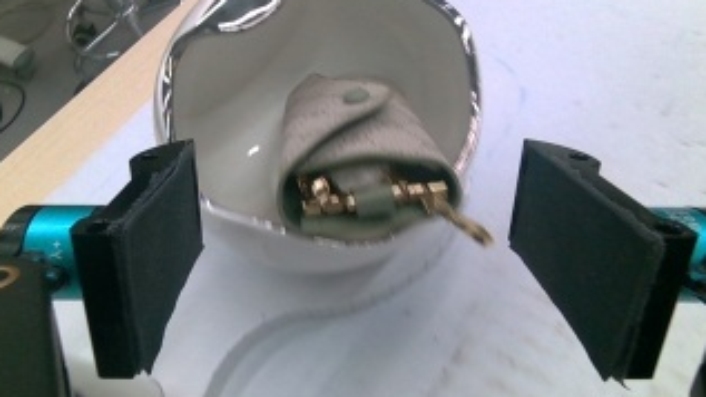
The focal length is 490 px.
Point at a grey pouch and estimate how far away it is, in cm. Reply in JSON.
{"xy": [357, 146], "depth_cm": 16.3}
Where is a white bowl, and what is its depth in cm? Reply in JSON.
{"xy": [321, 12], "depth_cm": 23.1}
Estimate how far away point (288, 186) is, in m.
0.163
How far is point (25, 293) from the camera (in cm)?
6.3
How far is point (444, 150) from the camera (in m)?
0.199
